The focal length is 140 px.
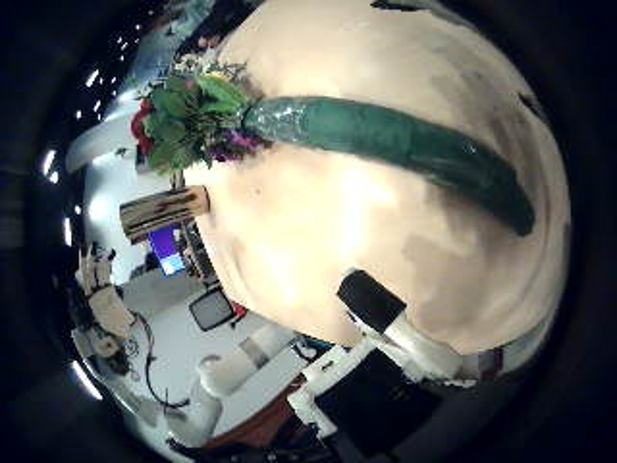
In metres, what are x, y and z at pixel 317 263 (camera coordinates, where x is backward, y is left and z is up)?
(-0.191, -0.018, -0.047)

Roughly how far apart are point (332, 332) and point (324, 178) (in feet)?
0.805

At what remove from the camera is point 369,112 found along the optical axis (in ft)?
0.226

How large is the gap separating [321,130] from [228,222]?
1.086 feet

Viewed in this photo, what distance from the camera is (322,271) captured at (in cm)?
18.8

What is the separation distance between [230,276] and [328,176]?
515 millimetres

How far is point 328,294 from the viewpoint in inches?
7.65

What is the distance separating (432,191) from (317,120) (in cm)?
10.4

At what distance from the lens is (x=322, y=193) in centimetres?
15.5

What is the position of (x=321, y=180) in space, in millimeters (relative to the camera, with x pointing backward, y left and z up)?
(-152, -18, 51)

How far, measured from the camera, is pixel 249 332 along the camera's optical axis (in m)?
1.692

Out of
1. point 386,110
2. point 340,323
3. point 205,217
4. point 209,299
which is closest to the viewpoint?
point 386,110

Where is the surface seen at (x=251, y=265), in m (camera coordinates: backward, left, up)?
(-0.327, 0.123, -0.088)

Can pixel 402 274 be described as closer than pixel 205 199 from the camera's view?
Yes

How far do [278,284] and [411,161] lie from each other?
0.278m

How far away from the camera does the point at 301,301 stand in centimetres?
24.2

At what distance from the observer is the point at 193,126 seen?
0.131m

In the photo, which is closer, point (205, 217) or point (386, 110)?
point (386, 110)

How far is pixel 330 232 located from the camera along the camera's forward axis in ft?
0.538

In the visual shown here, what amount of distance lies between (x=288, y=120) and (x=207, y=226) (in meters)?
0.547

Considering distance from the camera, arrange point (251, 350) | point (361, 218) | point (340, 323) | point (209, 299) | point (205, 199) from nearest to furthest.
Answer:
point (361, 218) < point (340, 323) < point (251, 350) < point (205, 199) < point (209, 299)

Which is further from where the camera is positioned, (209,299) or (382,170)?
(209,299)

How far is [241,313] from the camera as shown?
144.0 centimetres
